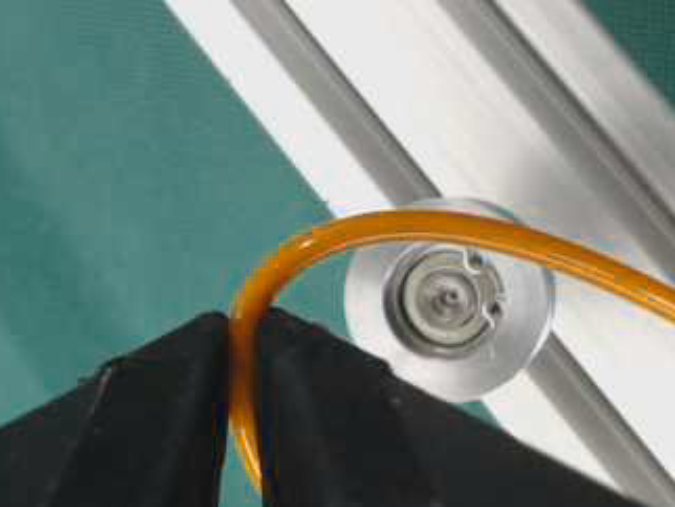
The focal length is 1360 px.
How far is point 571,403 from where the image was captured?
24.5 cm

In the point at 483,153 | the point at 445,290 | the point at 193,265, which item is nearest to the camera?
the point at 445,290

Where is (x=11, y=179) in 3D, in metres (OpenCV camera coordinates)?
(-0.073, -0.017, 0.304)

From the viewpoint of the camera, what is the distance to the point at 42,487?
0.287ft

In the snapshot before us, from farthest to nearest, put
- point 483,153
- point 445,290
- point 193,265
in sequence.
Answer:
point 193,265 → point 483,153 → point 445,290

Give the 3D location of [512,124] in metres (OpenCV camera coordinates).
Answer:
(0.031, -0.023, 0.246)

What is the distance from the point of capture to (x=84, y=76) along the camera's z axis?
297 mm

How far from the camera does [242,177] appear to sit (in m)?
0.288

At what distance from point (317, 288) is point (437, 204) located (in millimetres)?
78

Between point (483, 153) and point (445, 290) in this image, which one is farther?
point (483, 153)

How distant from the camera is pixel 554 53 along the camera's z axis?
24.7 centimetres

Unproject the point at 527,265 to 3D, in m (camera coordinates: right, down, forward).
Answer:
(0.028, 0.002, 0.201)

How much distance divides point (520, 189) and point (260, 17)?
61mm

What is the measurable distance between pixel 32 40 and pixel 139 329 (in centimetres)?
6.9

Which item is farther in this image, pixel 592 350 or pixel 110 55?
pixel 110 55

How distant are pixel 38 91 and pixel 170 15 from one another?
0.116 feet

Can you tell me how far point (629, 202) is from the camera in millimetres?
242

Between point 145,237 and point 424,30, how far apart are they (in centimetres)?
8.1

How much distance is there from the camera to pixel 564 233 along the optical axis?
24.4 cm

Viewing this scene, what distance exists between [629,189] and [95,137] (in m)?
0.118

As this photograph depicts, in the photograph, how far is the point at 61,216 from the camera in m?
0.301

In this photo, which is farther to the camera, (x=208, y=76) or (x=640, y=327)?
(x=208, y=76)

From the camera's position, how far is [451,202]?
0.685ft
